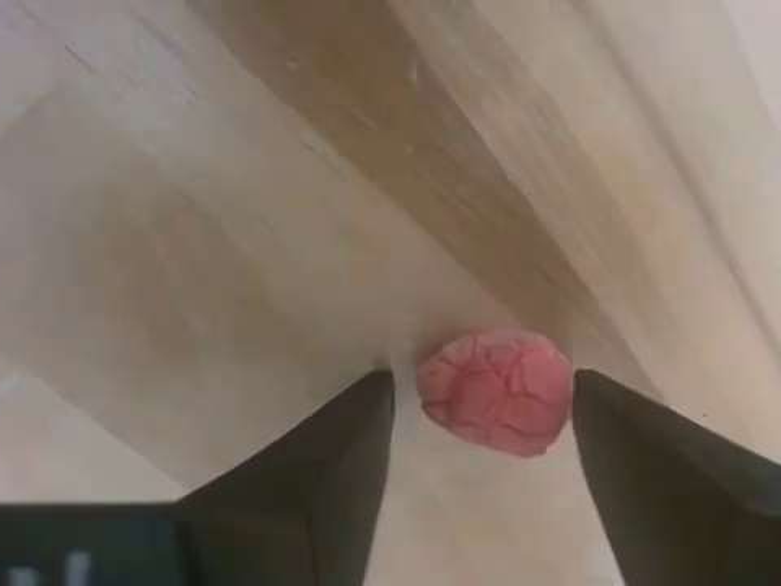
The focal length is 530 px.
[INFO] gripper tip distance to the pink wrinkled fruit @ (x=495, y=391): 1.5 cm
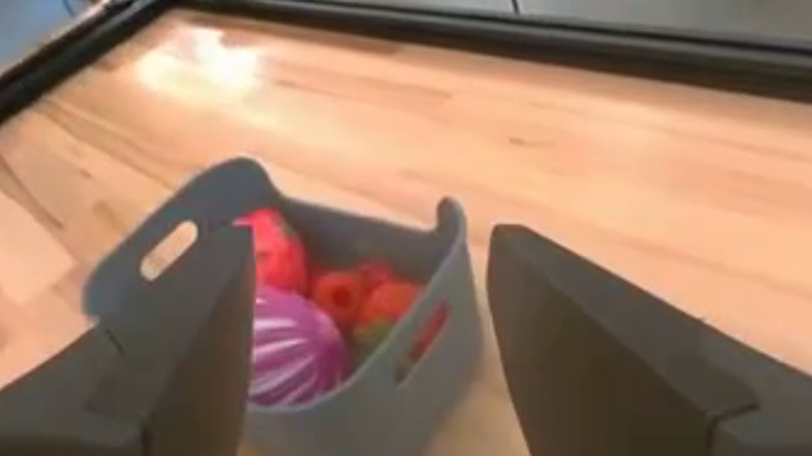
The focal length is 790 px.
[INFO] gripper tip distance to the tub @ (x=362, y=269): 22.2 cm
